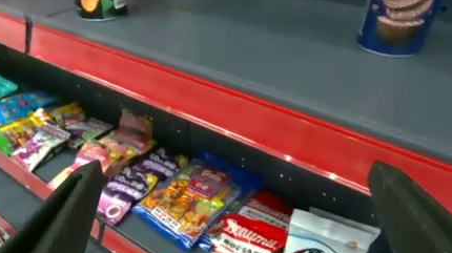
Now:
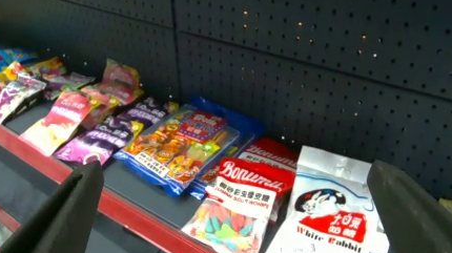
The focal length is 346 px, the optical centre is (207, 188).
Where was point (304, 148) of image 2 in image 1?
[295, 211]
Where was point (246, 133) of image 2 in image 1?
[246, 188]
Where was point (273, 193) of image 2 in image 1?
[269, 252]
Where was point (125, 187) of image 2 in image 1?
[142, 238]
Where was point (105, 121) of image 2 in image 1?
[123, 171]
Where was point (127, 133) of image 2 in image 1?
[143, 185]
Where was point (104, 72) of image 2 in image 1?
[120, 120]
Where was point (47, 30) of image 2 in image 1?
[69, 79]
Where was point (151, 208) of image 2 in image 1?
out of view
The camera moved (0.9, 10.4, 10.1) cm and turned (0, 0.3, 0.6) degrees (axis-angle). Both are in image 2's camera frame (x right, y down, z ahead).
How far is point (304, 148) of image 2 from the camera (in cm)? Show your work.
Same point in image 1: (295, 211)
Lens distortion: small
Corrected for the turn = (295, 211) rotated by (0, -0.3, -0.6) degrees = (293, 210)
Parallax in y = 210 − 148 = 62 px
Pixels from centre = 210 − 188 = 22 px
Depth = (focal length × move down − pixels from centre × move ahead) ÷ parallax = (346 × 10.4 − 22 × 10.1) ÷ 62 = (3598.4 − 222.2) ÷ 62 = 3376.2 ÷ 62 = 54.5 cm
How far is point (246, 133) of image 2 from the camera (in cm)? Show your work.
Same point in image 1: (246, 188)
Lens distortion: small
Corrected for the turn = (246, 188) rotated by (0, -0.3, -0.6) degrees = (244, 188)
Parallax in y = 188 − 133 = 55 px
Pixels from centre = 188 − 188 = 0 px
Depth = (focal length × move down − pixels from centre × move ahead) ÷ parallax = (346 × 10.4 − 0 × 10.1) ÷ 55 = (3598.4 − 0) ÷ 55 = 3598.4 ÷ 55 = 65.4 cm
